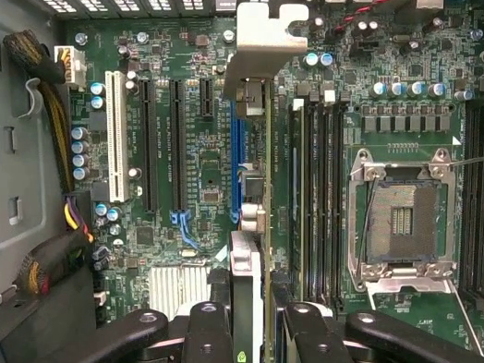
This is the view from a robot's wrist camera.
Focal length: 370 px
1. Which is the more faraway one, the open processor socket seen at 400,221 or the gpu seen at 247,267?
The open processor socket.
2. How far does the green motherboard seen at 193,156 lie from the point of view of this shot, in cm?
25.3 cm.
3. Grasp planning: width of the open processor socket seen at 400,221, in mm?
77 mm.
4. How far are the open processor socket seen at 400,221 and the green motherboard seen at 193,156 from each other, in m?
0.154 m.
